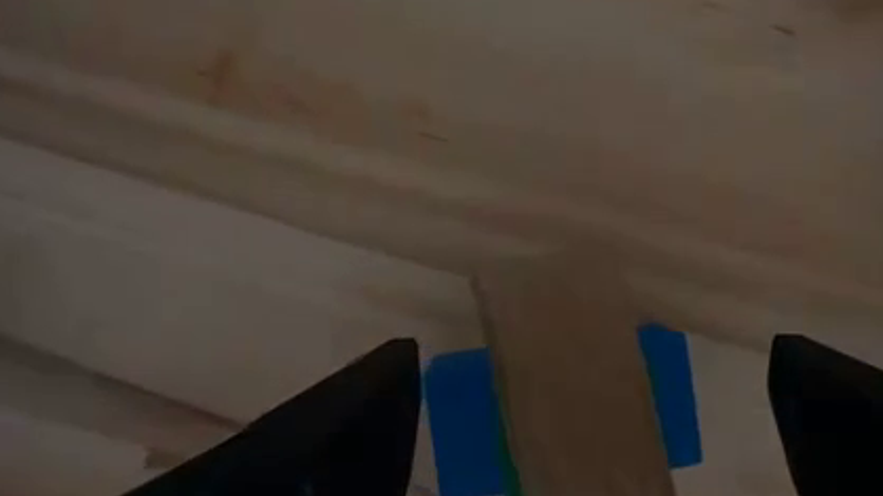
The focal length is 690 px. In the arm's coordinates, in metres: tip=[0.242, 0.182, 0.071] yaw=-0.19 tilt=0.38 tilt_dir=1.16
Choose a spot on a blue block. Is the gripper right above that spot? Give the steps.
Blue block: pixel (459, 376)
Going straight down, the gripper lands at: (551, 323)
Error right in the picture ≈ -0.025 m
Error up in the picture ≈ -0.010 m
Picture right, in the arm's axes = (cos(yaw), sin(yaw)) = (cos(-0.19), sin(-0.19)) = (0.982, -0.189)
Picture up, in the arm's axes = (-sin(yaw), cos(yaw)) = (0.189, 0.982)
Move = error right × picture right + error up × picture up = -0.025 × (0.982, -0.189) + (-0.010) × (0.189, 0.982) = (-0.026, -0.005) m
Goal = tip + move = (0.242, 0.182) + (-0.026, -0.005) = (0.216, 0.177) m
Distance to move = √((-0.026)² + (-0.005)²) = 0.026 m
Lined up (within 0.02 m)? 0.026 ≥ 0.02, so no
